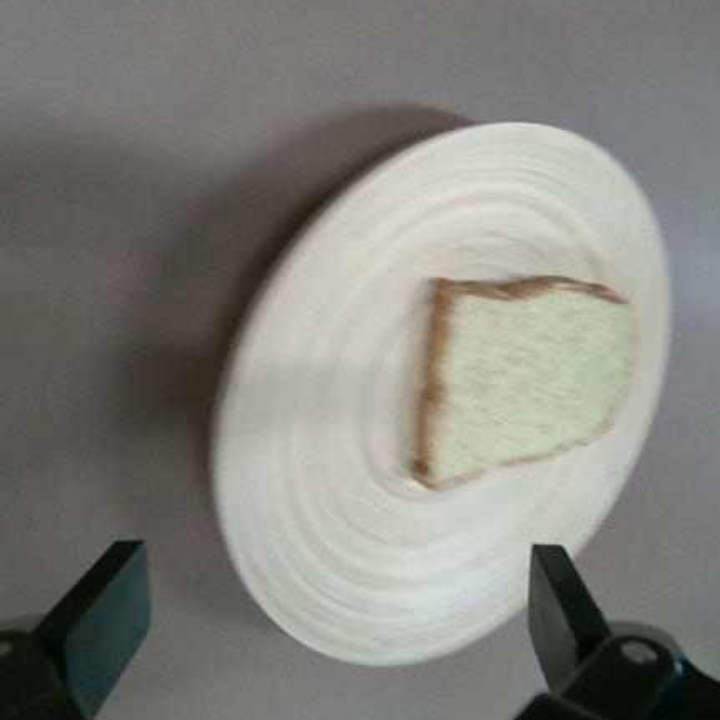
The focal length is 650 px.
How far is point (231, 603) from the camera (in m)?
0.35
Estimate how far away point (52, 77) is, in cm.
22.9
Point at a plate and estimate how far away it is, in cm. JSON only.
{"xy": [343, 431], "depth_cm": 33.1}
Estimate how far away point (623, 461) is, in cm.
46.0
